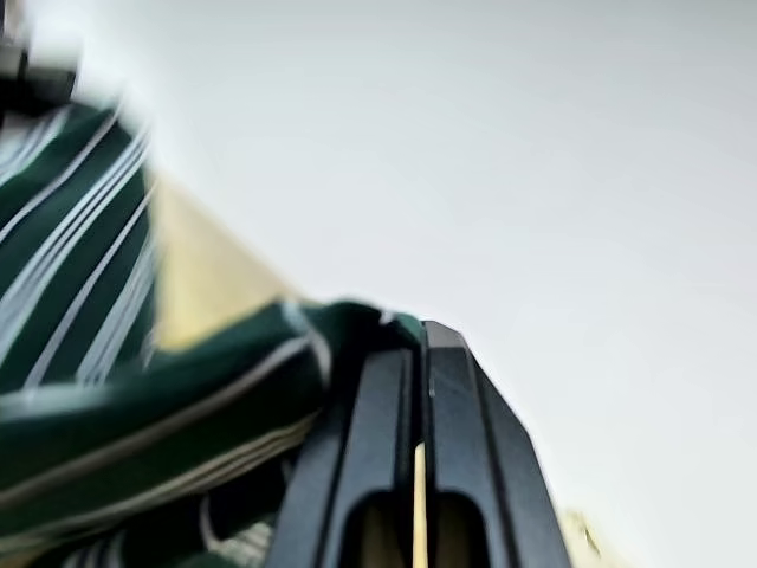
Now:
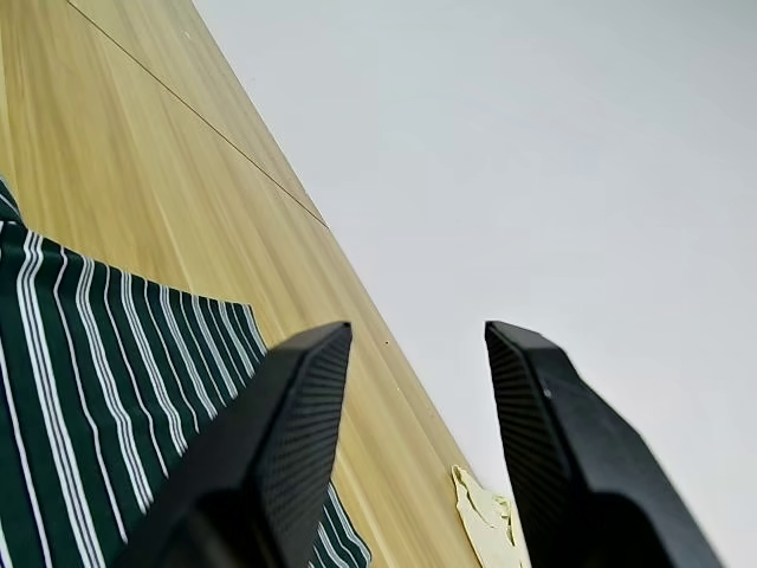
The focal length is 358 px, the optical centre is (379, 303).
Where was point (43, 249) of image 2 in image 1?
moved
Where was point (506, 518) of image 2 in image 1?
[572, 514]
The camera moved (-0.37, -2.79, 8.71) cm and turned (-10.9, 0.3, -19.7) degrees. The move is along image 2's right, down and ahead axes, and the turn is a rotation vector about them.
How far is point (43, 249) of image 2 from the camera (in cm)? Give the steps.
In image 1: it moved, so can't triangulate
Depth ≈ 17.4 cm
